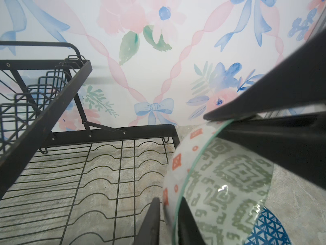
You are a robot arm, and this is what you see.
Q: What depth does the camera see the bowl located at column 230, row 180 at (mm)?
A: about 131 millimeters
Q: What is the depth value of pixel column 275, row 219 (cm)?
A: about 24.5 centimeters
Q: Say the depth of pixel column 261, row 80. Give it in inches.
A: about 2.3 inches
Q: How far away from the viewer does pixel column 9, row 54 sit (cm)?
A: about 36.0 centimeters
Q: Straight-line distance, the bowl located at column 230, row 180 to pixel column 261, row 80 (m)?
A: about 0.105 meters
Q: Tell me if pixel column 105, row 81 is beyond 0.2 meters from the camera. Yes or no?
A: yes
